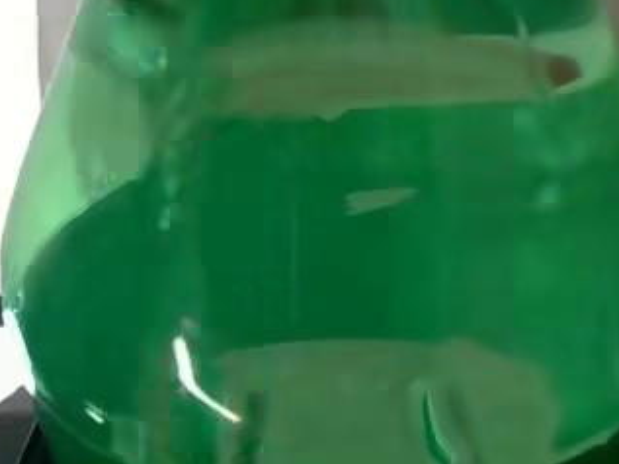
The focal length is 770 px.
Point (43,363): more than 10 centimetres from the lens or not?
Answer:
No.
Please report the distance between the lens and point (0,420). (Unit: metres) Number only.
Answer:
0.073
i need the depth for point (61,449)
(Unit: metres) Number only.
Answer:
0.064
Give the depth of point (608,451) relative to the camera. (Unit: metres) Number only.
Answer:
0.063
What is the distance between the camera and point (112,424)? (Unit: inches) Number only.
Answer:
2.3
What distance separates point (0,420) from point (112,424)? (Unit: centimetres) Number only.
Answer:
2.1
